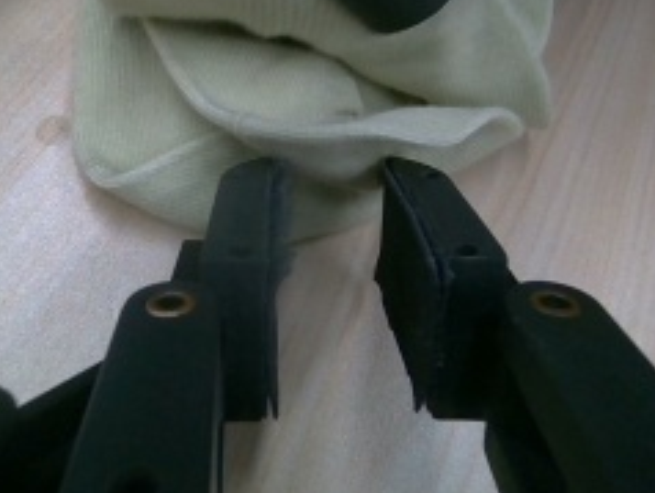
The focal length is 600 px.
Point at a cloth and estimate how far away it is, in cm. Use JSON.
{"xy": [235, 72], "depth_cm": 9.5}
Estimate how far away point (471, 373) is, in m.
0.073
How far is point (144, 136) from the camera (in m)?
0.097
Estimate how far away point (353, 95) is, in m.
0.101
